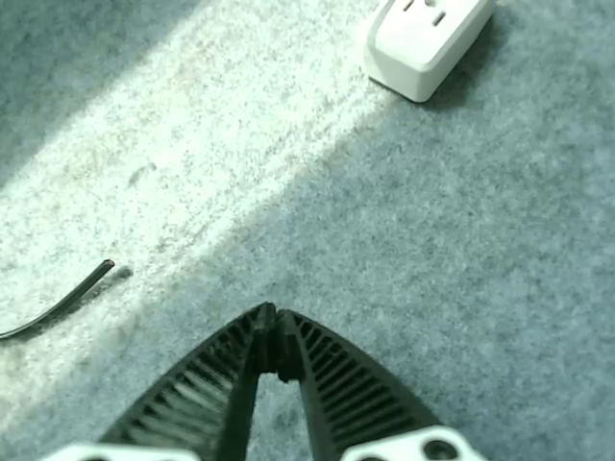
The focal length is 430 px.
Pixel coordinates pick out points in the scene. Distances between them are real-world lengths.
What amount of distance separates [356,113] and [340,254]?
0.055 metres

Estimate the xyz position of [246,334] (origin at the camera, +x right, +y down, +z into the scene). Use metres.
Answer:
(-0.018, 0.026, 0.110)

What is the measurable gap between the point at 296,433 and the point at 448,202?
0.304ft

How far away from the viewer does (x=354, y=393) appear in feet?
0.293

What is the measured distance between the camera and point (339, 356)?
0.332ft

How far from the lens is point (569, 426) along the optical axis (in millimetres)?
128

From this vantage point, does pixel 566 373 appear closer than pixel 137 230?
Yes

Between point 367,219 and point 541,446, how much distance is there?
0.286ft

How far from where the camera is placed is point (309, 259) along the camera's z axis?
0.155 m

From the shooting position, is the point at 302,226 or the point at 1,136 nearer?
the point at 302,226

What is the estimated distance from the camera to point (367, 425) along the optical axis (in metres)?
0.080

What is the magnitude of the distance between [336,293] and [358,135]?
5.9 cm

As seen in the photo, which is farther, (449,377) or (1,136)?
(1,136)

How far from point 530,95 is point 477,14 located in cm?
3.4

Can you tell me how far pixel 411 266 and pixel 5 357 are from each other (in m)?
0.158

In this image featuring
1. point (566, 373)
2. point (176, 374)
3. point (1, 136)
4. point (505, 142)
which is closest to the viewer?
point (176, 374)

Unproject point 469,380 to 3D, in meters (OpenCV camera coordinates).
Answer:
(0.047, 0.047, 0.136)

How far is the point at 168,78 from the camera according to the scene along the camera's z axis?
7.28 inches

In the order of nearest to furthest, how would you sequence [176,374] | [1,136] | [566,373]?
[176,374] → [566,373] → [1,136]

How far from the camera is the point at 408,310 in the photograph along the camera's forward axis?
144 mm

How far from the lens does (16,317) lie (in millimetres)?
170

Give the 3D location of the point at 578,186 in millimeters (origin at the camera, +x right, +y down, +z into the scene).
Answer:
(86, -15, 144)

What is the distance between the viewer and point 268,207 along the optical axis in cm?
16.2
